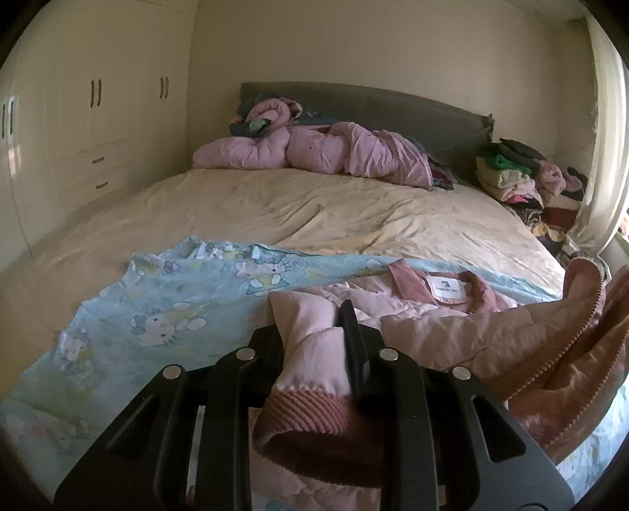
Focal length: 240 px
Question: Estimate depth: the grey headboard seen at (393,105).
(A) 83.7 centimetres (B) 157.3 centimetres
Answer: (B)

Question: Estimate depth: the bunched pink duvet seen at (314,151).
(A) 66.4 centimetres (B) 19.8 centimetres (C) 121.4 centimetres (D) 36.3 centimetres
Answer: (C)

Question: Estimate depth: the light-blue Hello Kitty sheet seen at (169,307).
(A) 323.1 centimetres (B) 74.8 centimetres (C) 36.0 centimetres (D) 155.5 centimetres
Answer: (C)

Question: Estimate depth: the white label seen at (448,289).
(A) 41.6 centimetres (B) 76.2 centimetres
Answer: (A)

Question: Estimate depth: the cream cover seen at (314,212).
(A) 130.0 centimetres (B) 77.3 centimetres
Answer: (B)

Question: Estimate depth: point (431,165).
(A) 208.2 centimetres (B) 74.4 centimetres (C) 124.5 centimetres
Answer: (C)

